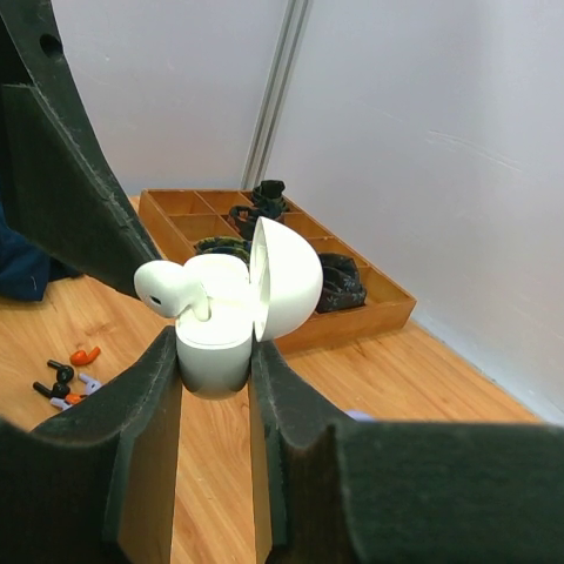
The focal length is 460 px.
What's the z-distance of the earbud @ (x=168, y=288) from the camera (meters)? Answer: about 0.123 meters
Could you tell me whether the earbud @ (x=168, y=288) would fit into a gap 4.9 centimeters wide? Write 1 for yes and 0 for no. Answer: 1
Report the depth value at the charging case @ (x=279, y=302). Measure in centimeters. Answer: about 11.1 centimeters
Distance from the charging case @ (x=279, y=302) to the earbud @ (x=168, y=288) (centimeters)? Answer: about 3.1 centimeters
